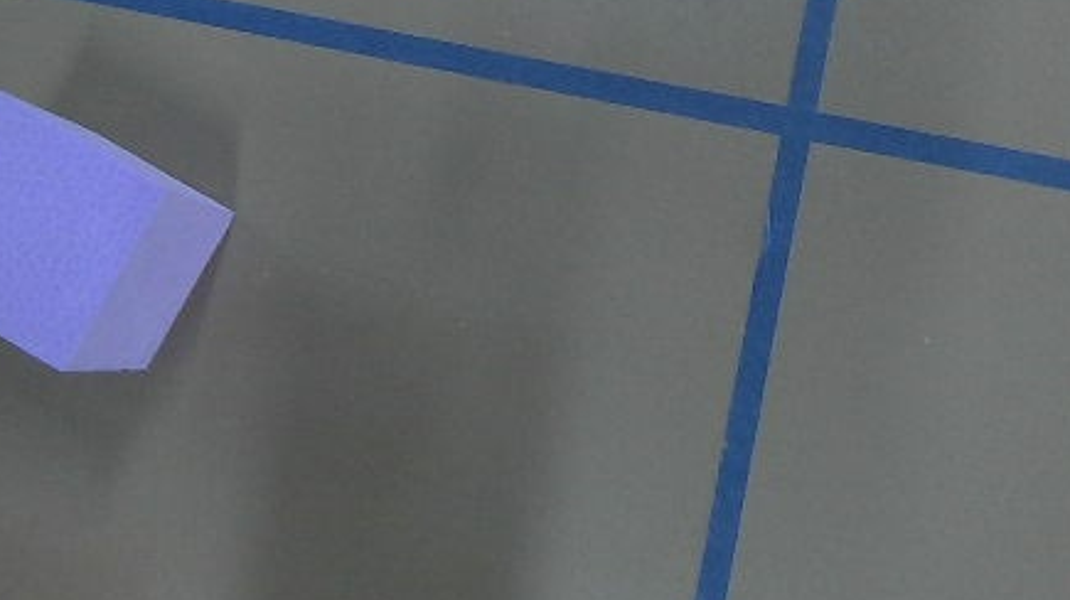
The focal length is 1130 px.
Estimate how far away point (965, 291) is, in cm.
37.8
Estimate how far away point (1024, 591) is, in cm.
36.9
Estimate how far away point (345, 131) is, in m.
0.391
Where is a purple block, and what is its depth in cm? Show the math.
Position in the image: (50, 237)
Edges: (6, 337), (117, 145)
Apparent size = √((117 - 6)² + (337 - 145)²) = 222 px
True size ≈ 6.3 cm
Depth = focal length · true size / apparent size = 1130 · 6.3 / 222 = 32.1 cm
